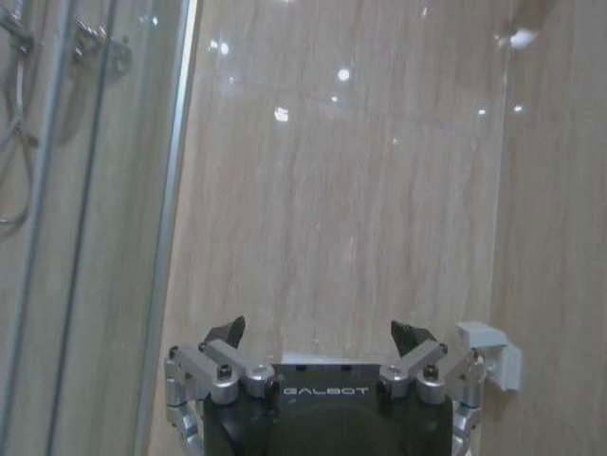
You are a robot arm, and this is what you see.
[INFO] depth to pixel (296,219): 35.9 inches
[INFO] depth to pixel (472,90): 38.8 inches
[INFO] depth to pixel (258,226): 35.5 inches
